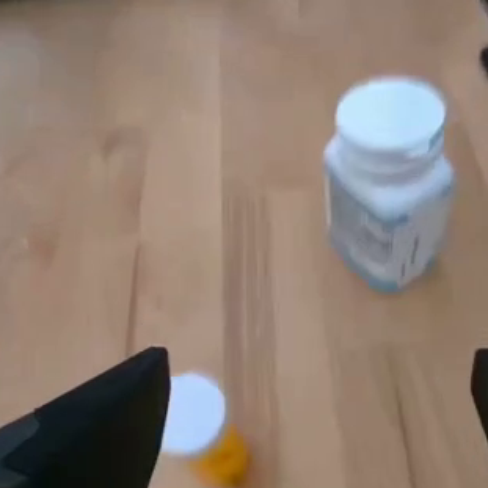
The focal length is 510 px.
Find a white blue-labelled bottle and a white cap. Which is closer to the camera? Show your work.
White blue-labelled bottle: pixel (388, 171), depth: about 18.1 cm
White cap: pixel (196, 410), depth: about 15.4 cm
Comparison: 15.4 < 18.1
Closer: white cap
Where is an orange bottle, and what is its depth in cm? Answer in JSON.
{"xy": [203, 440], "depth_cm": 14.9}
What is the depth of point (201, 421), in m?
0.152
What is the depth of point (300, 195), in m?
0.276
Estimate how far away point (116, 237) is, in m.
0.278
